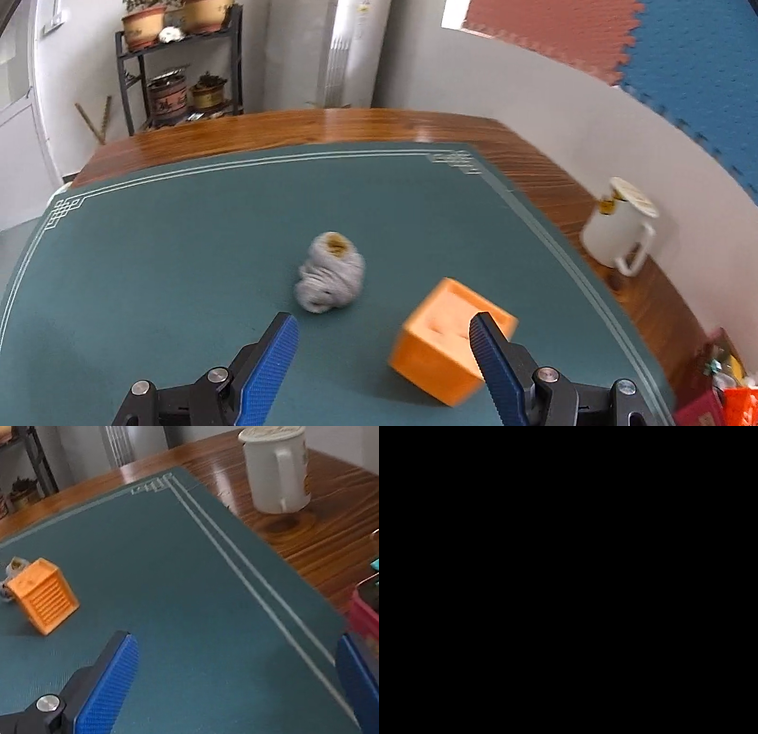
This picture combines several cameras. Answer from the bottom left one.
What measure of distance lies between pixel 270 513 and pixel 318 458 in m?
0.209

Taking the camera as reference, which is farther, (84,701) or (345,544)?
(345,544)

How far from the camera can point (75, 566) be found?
16.94 inches

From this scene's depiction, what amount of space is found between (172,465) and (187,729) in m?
0.585

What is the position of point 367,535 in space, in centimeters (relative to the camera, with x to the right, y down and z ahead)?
(19.1, -4.6, 31.4)

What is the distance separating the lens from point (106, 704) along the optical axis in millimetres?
90

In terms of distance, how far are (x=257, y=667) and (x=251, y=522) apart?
0.221m

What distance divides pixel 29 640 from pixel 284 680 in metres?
0.268

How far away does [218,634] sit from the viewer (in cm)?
26.7

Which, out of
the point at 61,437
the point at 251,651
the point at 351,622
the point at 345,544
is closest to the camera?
the point at 351,622

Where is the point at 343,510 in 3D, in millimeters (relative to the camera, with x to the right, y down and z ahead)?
(188, -83, 364)

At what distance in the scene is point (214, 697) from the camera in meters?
0.221

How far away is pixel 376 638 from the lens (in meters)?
0.162

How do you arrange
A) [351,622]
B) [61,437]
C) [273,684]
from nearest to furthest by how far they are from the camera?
[351,622] → [273,684] → [61,437]

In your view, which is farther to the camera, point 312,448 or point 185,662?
point 312,448

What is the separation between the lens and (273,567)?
1.026 feet

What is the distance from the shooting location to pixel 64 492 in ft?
2.471

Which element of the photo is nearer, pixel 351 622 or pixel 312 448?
pixel 351 622

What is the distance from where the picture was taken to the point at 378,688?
76 mm

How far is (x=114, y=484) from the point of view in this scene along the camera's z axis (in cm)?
67.6

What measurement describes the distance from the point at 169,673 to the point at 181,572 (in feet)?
0.422

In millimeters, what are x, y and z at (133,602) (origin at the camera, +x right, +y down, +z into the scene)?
(-57, 23, 333)

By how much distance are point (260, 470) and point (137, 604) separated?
0.685 feet
